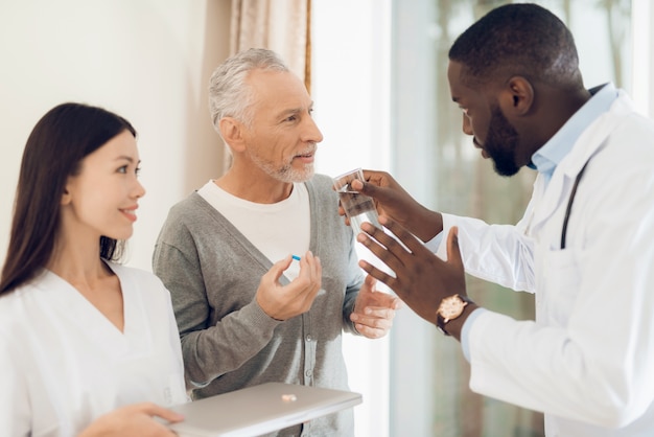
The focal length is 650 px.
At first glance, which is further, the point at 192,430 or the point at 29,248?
the point at 29,248

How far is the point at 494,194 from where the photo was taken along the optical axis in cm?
277

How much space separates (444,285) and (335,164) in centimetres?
178

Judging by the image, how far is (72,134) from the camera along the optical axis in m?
1.33

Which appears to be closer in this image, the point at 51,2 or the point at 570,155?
the point at 570,155

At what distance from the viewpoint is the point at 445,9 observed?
2.92m

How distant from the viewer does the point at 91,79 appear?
8.28 feet

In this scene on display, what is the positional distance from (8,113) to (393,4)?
5.72 feet

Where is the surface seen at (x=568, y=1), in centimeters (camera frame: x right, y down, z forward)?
(95, -85, 257)

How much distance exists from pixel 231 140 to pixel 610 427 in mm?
1176

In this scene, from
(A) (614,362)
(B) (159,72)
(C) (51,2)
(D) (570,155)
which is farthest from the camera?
(B) (159,72)

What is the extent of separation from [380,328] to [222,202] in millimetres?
530

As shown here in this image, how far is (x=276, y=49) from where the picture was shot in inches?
114

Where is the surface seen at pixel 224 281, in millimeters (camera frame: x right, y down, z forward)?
(-258, 158, 1638)

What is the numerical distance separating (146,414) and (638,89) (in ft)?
6.64

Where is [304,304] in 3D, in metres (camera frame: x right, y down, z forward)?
(-0.05, 0.19, 1.46)

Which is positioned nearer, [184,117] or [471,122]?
[471,122]

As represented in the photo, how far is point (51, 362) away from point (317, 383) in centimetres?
69

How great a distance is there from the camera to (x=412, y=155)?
9.85ft

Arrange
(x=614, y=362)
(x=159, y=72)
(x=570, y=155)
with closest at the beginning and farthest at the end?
(x=614, y=362) → (x=570, y=155) → (x=159, y=72)

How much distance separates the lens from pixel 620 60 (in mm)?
2441

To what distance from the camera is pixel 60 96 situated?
2.41 m

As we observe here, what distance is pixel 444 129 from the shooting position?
9.64 ft
